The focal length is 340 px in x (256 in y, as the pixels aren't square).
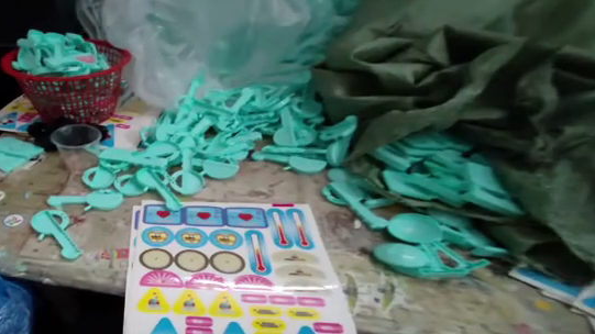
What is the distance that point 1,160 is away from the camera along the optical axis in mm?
395

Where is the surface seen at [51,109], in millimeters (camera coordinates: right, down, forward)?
(-345, -132, 459)

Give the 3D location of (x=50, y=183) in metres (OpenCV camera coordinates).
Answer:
(-0.313, 0.016, 0.396)

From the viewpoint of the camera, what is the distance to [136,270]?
1.045 feet

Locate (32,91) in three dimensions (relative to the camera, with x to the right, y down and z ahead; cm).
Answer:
(-36.6, -16.6, 44.2)

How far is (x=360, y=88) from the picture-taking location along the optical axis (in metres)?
0.581

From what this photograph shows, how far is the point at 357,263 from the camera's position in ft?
1.398

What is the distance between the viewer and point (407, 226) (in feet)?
1.567

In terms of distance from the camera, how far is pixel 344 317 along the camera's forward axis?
0.355 m

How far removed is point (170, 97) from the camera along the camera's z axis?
1.831ft

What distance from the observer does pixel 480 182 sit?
520 millimetres

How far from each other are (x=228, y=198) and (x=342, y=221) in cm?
13.7

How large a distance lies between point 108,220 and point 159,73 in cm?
30.7

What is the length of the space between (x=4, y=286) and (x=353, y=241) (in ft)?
1.262

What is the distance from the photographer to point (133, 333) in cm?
26.9
